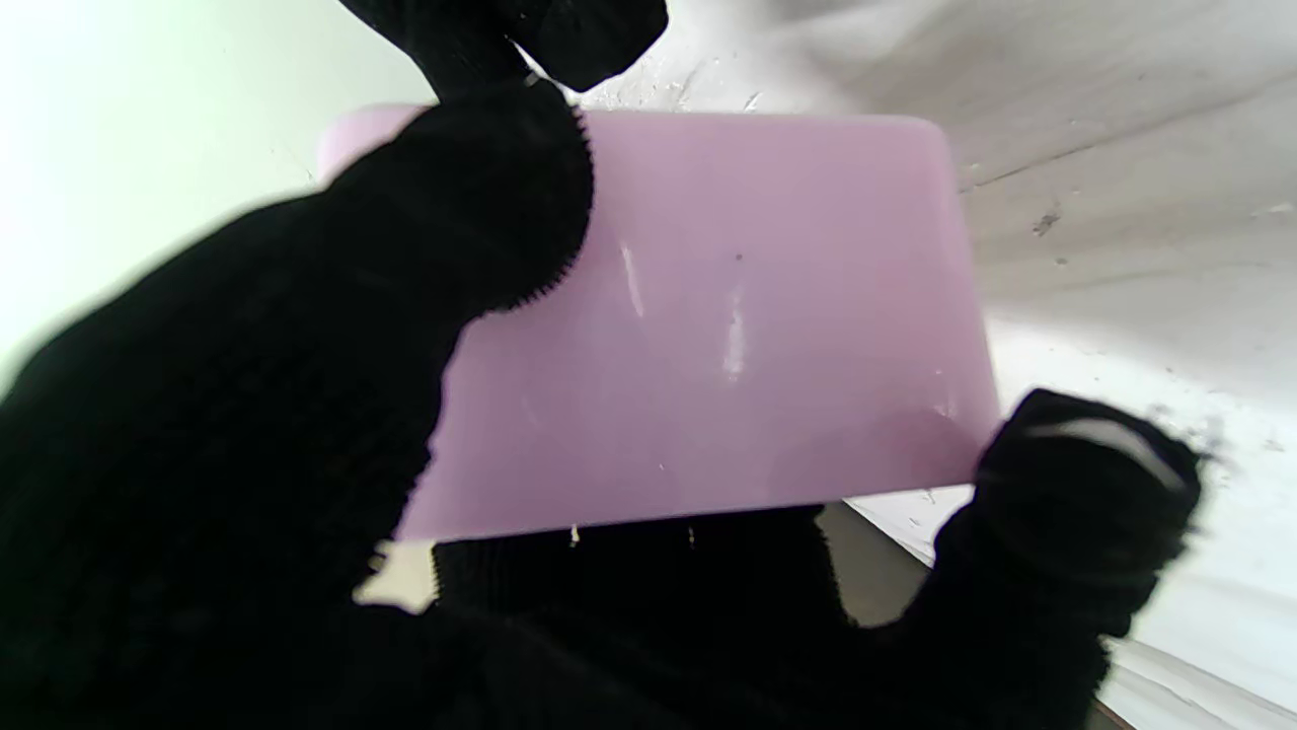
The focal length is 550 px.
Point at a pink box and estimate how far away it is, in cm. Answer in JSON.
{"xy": [730, 335], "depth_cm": 10.0}
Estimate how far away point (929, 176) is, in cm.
11.0
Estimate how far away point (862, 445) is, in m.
0.103
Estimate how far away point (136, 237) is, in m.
0.542
